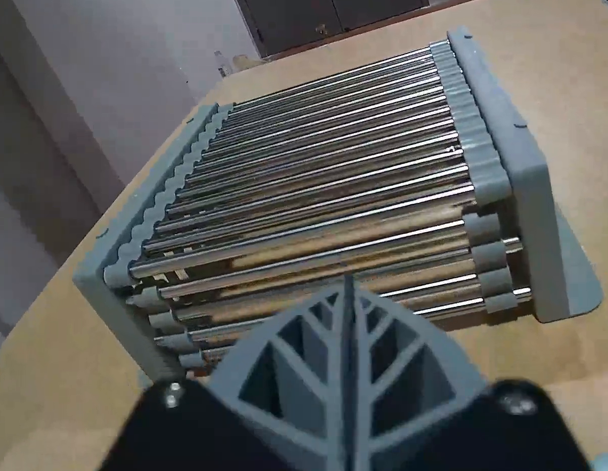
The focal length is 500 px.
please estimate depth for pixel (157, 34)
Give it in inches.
~96.4 inches
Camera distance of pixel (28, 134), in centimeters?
~184.6 centimeters
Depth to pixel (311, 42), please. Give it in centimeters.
~416.4 centimeters
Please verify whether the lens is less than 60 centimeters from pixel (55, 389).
yes
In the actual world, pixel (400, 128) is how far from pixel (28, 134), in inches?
~77.1 inches
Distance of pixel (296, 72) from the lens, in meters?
~0.721 meters
